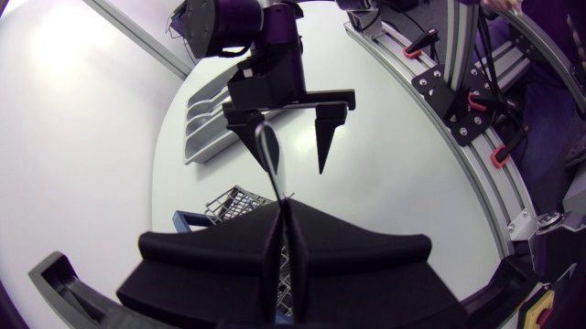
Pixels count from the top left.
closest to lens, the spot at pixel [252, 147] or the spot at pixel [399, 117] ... the spot at pixel [252, 147]
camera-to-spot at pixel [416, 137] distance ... 32.4 centimeters
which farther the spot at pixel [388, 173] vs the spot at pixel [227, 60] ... the spot at pixel [227, 60]
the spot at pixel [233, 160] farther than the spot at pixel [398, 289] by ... 49.3 centimeters
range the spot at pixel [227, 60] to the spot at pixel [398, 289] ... 87.4 centimeters
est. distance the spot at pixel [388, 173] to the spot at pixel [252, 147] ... 23.7 centimeters
